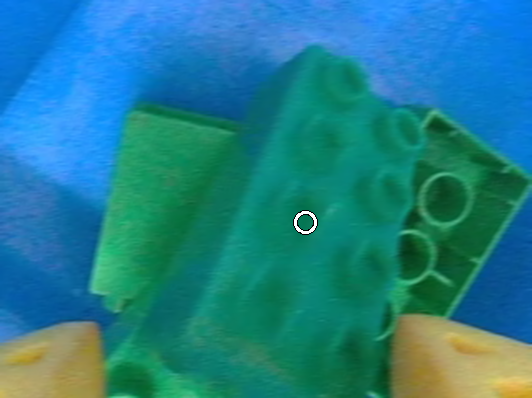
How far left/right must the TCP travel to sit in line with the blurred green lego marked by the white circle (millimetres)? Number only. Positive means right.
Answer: 9
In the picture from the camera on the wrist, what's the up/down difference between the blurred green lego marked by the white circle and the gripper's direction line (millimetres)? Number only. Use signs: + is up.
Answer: 12
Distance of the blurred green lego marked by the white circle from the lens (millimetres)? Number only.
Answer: 102
